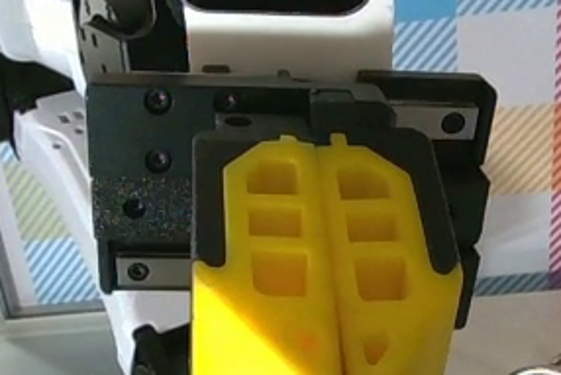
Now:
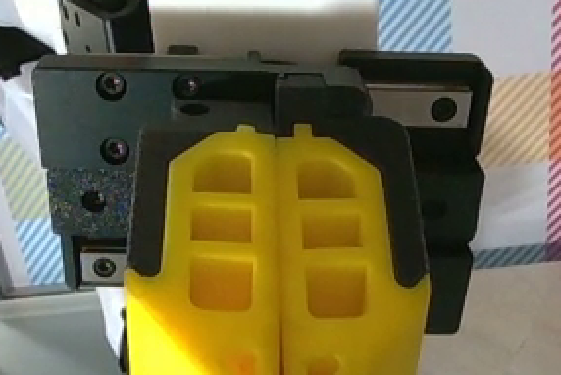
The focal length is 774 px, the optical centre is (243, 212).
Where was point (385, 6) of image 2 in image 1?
[396, 35]
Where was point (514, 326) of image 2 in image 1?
[517, 354]
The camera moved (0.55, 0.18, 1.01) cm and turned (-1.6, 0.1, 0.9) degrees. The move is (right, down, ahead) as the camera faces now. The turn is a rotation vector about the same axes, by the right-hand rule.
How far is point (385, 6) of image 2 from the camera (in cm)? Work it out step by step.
Same point in image 1: (396, 35)
Lens distortion: small
Corrected for the turn = (396, 35) rotated by (1.6, -0.1, -0.9) degrees = (393, 10)
Parallax in x = 393 - 385 = 8 px, too small to triangulate
Depth by eye ≈ 66.8 cm
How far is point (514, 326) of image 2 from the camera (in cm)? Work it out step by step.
Same point in image 1: (517, 354)
Lens distortion: small
Corrected for the turn = (517, 354) rotated by (1.6, -0.1, -0.9) degrees = (516, 327)
Parallax in x = 516 - 514 = 2 px, too small to triangulate
Depth by eye ≈ 62.1 cm
